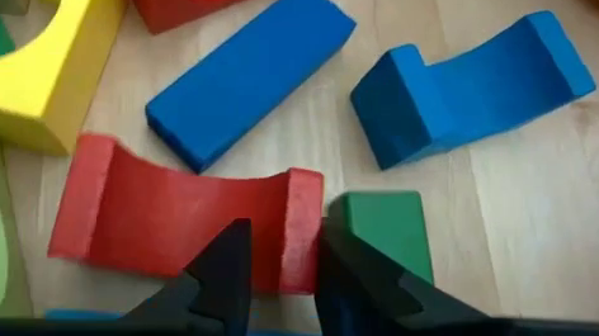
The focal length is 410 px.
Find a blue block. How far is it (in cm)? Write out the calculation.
Position in the image: (211, 105)
Endpoints: (224, 43), (279, 103)
Span in pixels = sqrt((279 - 224)^2 + (103 - 43)^2) = 81 px
True span: about 2.4 cm
Depth = focal length * true span / span in pixels = 410 * 2.4 / 81 = 12.1 cm
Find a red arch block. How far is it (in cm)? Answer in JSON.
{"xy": [144, 212], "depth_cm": 11.0}
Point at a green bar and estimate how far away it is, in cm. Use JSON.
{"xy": [383, 216], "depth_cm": 11.3}
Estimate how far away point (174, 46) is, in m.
0.133
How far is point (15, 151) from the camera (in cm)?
11.7
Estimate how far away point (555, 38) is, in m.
0.121
